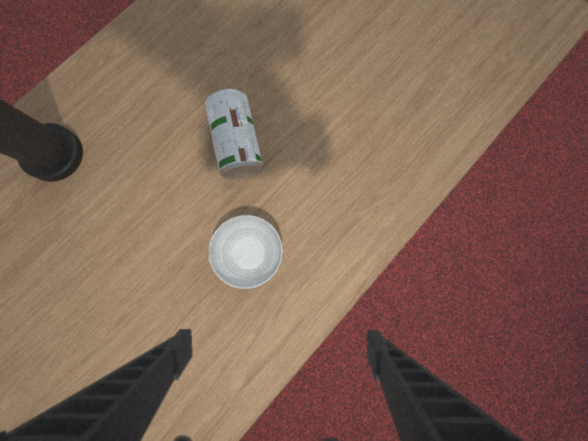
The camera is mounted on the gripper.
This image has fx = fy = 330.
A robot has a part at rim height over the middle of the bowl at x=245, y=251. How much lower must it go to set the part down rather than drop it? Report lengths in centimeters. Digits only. 4.1
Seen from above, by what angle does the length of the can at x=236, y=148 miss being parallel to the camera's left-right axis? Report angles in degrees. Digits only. 77
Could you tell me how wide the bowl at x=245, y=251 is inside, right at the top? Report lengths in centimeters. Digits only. 10.1
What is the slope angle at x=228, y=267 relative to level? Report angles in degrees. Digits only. 48
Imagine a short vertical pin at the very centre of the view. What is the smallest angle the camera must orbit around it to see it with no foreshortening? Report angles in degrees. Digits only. 80
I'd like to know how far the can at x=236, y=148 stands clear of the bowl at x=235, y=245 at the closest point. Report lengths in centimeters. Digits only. 6.6
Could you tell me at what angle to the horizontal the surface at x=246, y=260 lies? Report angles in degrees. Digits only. 0
